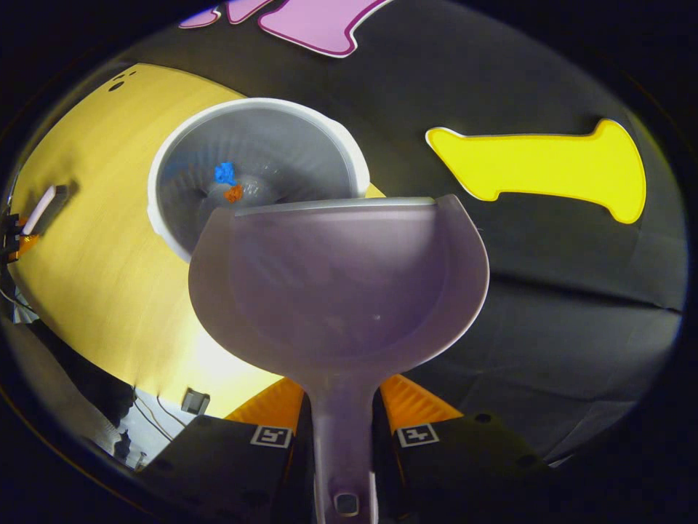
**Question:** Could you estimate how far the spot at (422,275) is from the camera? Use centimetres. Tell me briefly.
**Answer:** The spot at (422,275) is at a depth of 17.7 centimetres.

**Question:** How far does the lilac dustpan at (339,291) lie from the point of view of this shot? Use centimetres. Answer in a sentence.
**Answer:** Along the camera's viewing axis, the lilac dustpan at (339,291) is 17.7 centimetres out.

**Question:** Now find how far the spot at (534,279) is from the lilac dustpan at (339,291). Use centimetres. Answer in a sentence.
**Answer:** Measured in 3D, the distance from the lilac dustpan at (339,291) to the spot at (534,279) is 50.0 centimetres.

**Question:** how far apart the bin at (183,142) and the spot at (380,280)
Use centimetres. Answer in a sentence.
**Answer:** The direct distance between the bin at (183,142) and the spot at (380,280) works out to 26.1 centimetres.

